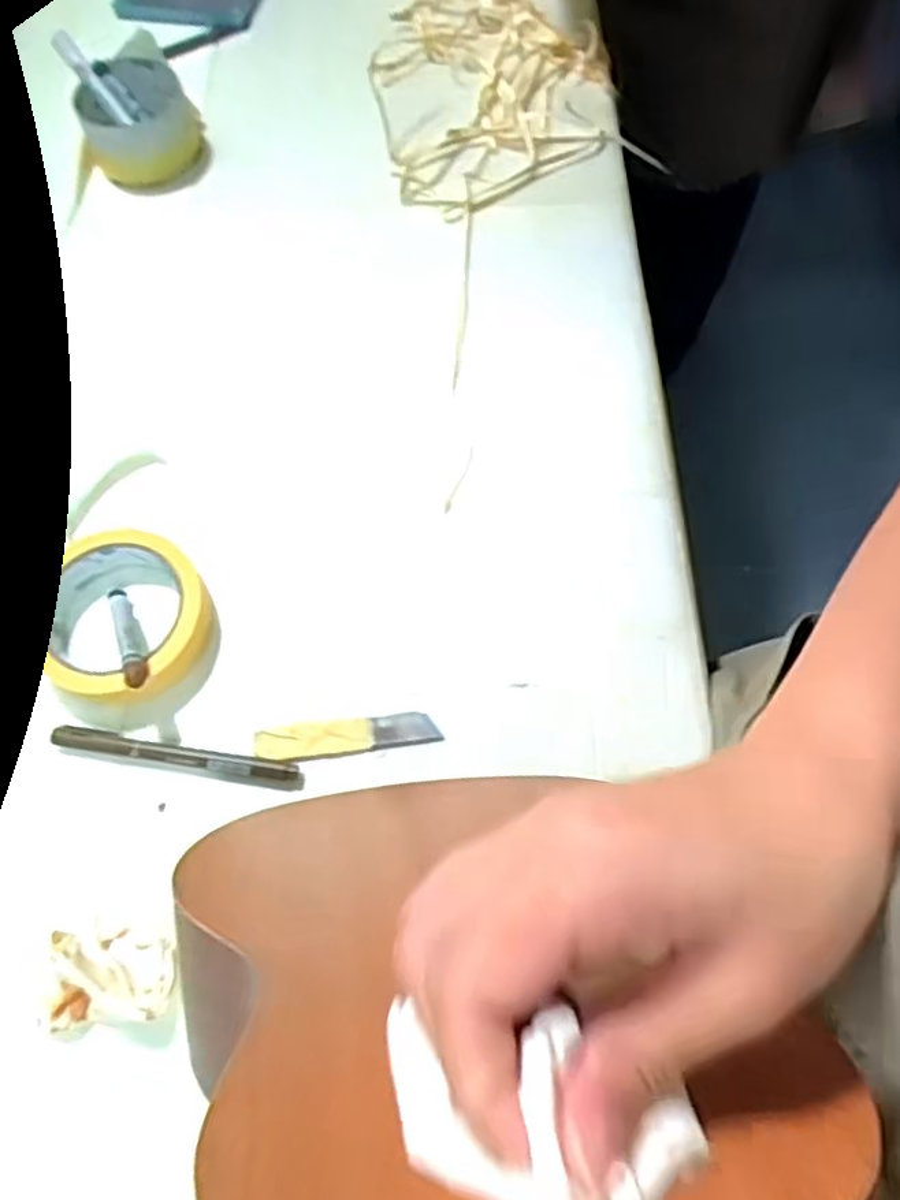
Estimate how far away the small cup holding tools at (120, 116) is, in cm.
63.6
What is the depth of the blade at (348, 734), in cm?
45.6
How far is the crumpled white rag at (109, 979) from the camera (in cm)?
39.9
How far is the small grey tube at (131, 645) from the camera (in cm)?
46.7
